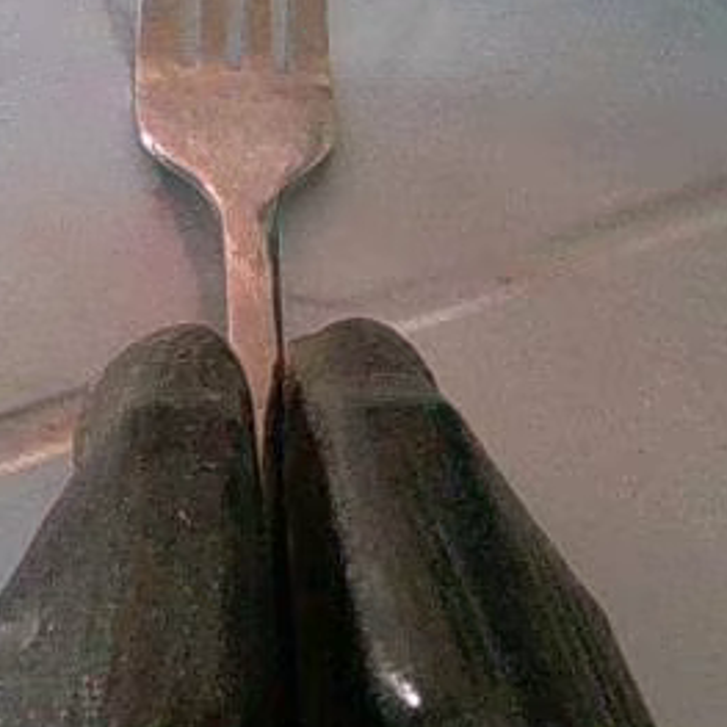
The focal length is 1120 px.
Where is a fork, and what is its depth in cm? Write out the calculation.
Pixel: (241, 125)
Opposite edges: (136, 111), (333, 111)
Size in pixels = 333 - 136 = 197 px
Physical size ~ 2.3 cm
Depth = focal length * physical size / size in pixels = 1120 * 2.3 / 197 = 13.1 cm
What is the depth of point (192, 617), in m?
0.062
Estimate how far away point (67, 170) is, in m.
0.126
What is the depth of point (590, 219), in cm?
13.2
